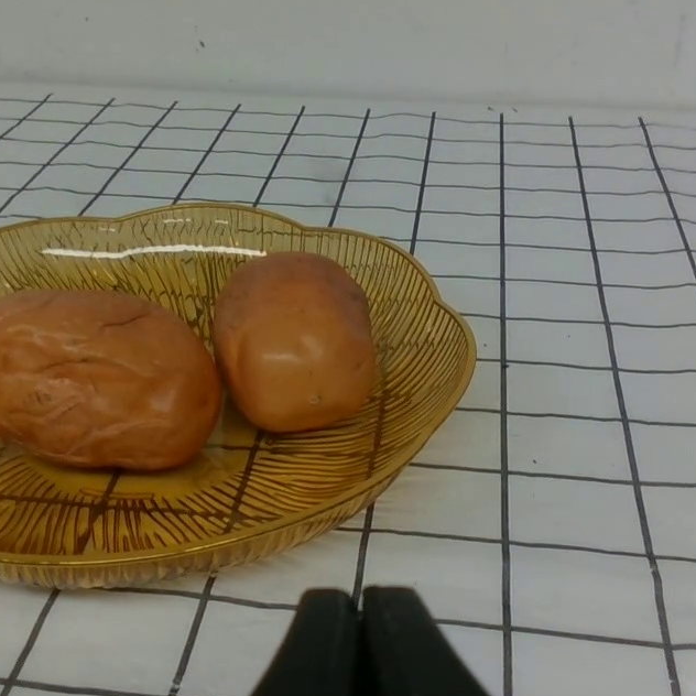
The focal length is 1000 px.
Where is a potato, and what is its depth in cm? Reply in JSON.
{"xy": [83, 370], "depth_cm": 33.5}
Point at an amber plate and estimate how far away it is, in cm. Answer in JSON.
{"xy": [24, 521], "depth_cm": 35.2}
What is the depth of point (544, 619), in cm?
31.5
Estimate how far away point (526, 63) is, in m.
0.708
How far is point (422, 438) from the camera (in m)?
0.330
